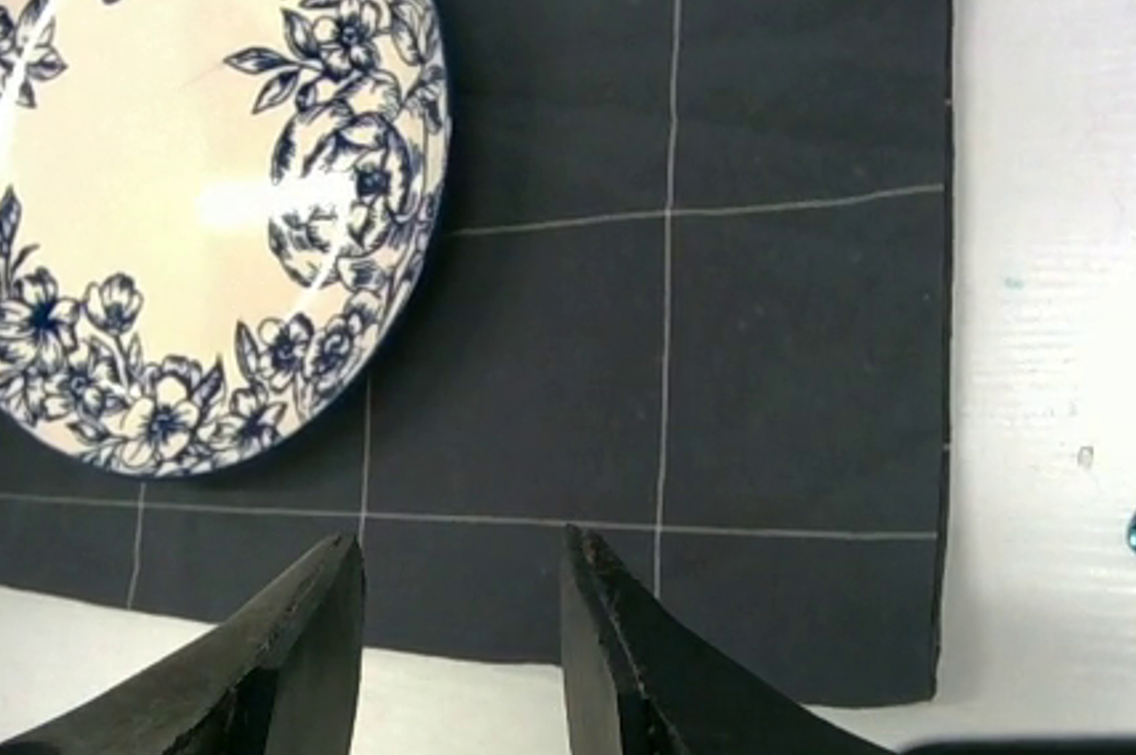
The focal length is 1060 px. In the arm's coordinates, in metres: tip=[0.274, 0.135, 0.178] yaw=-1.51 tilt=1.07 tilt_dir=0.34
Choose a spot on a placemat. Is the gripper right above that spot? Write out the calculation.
Placemat: pixel (759, 91)
Where the gripper would land: (730, 549)
Error right in the image ≈ 0.015 m
Error up in the image ≈ 0.119 m
Image right, in the arm's axes = (cos(yaw), sin(yaw)) = (cos(-1.51), sin(-1.51)) = (0.061, -0.998)
Image up, in the arm's axes = (-sin(yaw), cos(yaw)) = (0.998, 0.061)
Move = error right × image right + error up × image up = 0.015 × (0.061, -0.998) + 0.119 × (0.998, 0.061) = (0.120, -0.008) m
Target = tip + move = (0.274, 0.135) + (0.120, -0.008) = (0.394, 0.127) m
Distance to move = √(0.120² + (-0.008)²) = 0.120 m
Lined up (within 0.02 m)? 0.120 ≥ 0.02, so no
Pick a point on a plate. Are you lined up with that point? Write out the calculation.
Plate: pixel (163, 118)
Where the gripper would land: (730, 549)
Error right in the image ≈ -0.188 m
Error up in the image ≈ 0.151 m
Image right, in the arm's axes = (cos(yaw), sin(yaw)) = (cos(-1.51), sin(-1.51)) = (0.061, -0.998)
Image up, in the arm's axes = (-sin(yaw), cos(yaw)) = (0.998, 0.061)
Move = error right × image right + error up × image up = -0.188 × (0.061, -0.998) + 0.151 × (0.998, 0.061) = (0.139, 0.197) m
Target = tip + move = (0.274, 0.135) + (0.139, 0.197) = (0.413, 0.332) m
Distance to move = √(0.139² + 0.197²) = 0.241 m
Lined up (within 0.02 m)? 0.241 ≥ 0.02, so no
